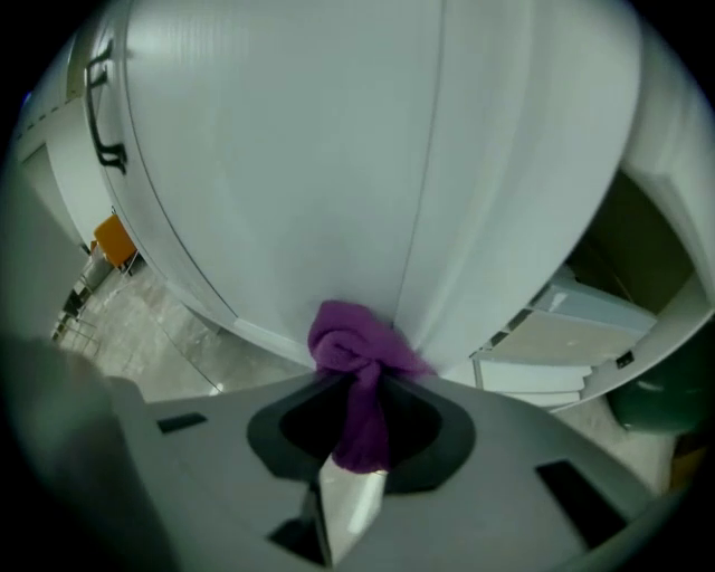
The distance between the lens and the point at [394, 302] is 7.1 centimetres.
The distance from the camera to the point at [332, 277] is 7.2 centimetres.
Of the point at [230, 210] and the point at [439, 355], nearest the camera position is the point at [230, 210].
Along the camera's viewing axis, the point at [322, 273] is 7.2 centimetres out.
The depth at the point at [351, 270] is 6.7 centimetres.
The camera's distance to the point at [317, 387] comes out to 7.6 centimetres.
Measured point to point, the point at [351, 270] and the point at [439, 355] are 7.9 centimetres apart.
